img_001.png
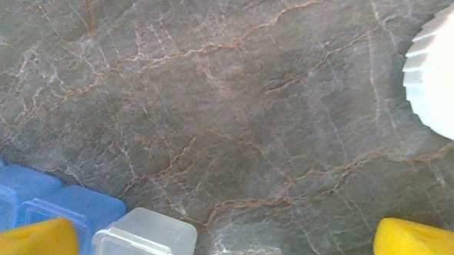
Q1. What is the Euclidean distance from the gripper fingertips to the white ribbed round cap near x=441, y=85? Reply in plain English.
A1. approx 71 millimetres

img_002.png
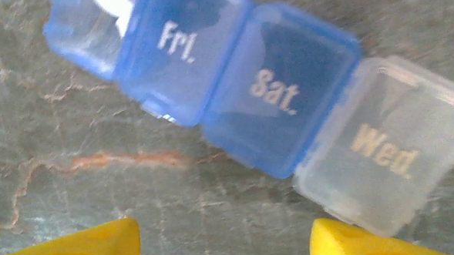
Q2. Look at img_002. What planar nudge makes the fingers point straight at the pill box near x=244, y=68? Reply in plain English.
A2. Shift it 5 millimetres right and 51 millimetres up.

